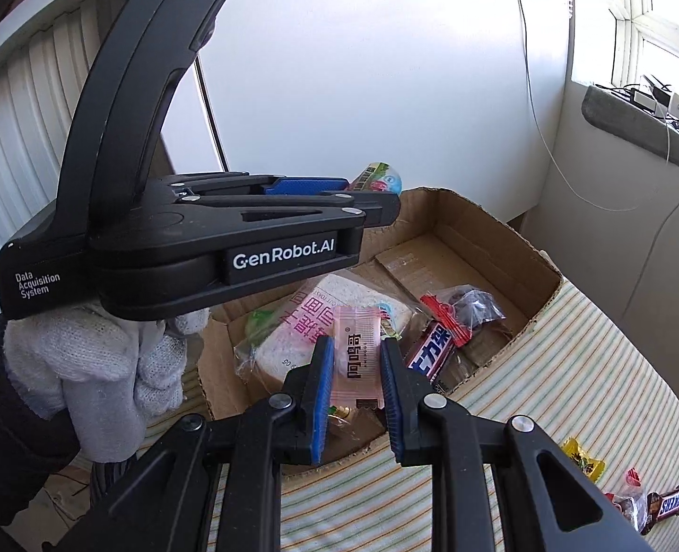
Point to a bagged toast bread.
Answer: (303, 323)
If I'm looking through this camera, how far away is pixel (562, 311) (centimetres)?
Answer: 21.9 cm.
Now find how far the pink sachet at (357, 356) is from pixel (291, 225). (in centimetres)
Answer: 6.7 cm.
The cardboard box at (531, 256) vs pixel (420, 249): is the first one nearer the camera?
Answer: Yep.
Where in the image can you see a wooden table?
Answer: I can't see the wooden table here.
